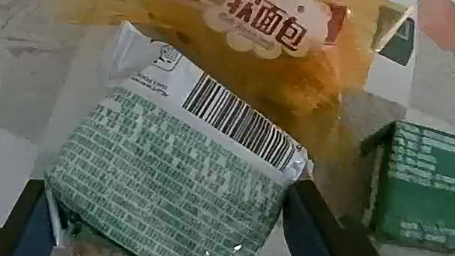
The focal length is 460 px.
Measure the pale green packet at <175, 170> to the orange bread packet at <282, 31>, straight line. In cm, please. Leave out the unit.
4.9
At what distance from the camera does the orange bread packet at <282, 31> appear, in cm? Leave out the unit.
12.8
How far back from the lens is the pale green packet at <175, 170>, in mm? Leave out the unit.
116
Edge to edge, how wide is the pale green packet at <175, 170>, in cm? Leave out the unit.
5.8
